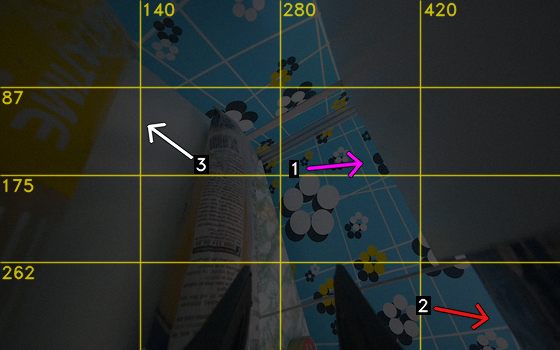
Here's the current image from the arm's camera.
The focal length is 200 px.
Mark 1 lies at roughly 25.7 inches from the camera.
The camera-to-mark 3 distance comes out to 6.3 inches.
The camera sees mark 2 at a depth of 18.6 inches.
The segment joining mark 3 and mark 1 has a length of 23.7 inches.
